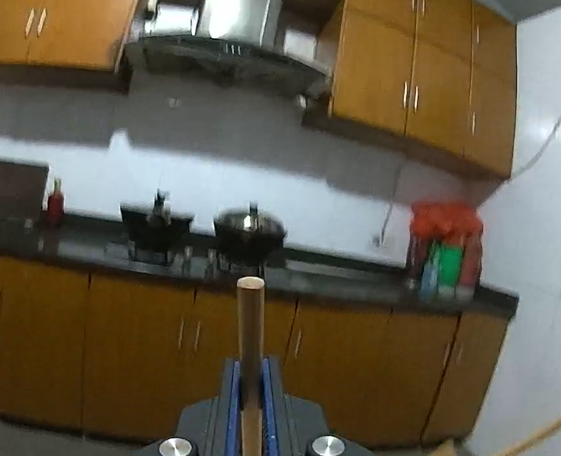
Taking 3 m as the threshold, is pixel (452, 125) beyond it from the camera?
[a] No
[b] Yes
[a]
Taking 0.04 m as the threshold, is pixel (304, 421) beyond it from the camera?
[a] No
[b] Yes
[b]
Taking 1 m as the threshold, is pixel (308, 395) beyond it from the camera?
[a] No
[b] Yes
[b]
Taking 2 m as the threshold, is pixel (100, 335) beyond it from the camera?
[a] Yes
[b] No
[b]
Taking 0.6 m as the threshold, is pixel (58, 403) beyond it from the camera?
[a] No
[b] Yes
[b]
Taking 3 m as the threshold, is pixel (196, 214) beyond it from the camera?
[a] Yes
[b] No
[b]
From pixel (58, 403), how far is pixel (100, 335)?
[a] 0.35 m
[b] 0.19 m
[a]
